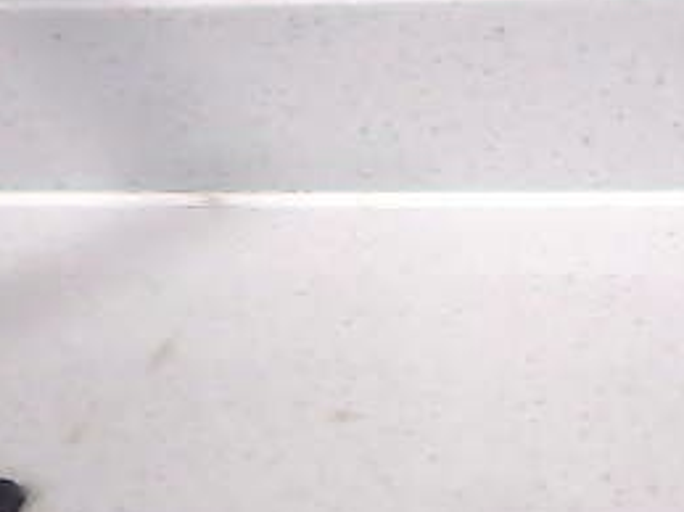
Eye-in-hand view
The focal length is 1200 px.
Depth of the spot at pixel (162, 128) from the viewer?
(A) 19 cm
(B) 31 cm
B
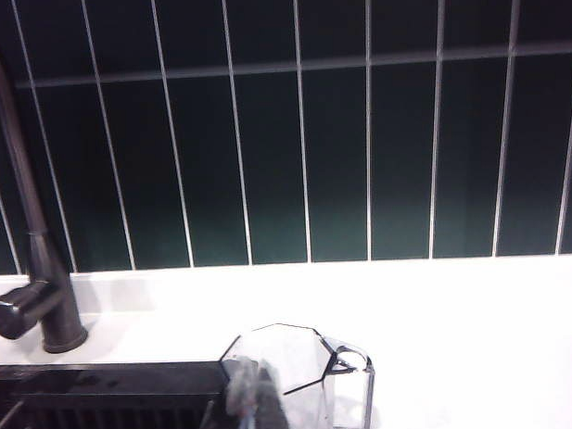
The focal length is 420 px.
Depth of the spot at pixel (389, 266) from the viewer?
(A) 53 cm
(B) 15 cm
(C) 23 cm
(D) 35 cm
A
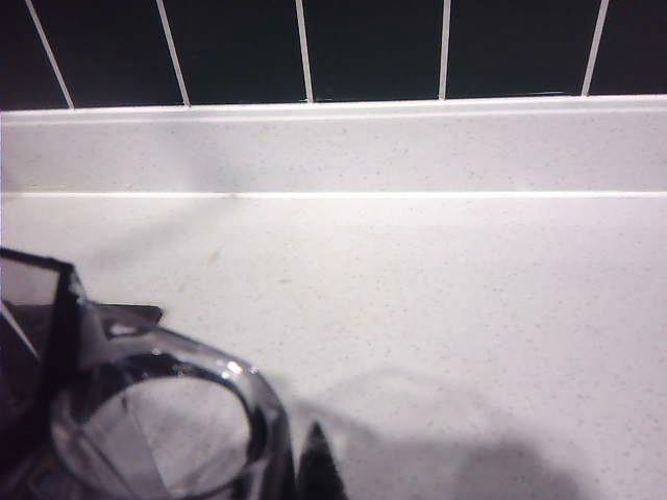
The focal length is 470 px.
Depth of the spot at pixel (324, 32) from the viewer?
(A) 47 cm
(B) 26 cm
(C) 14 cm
B
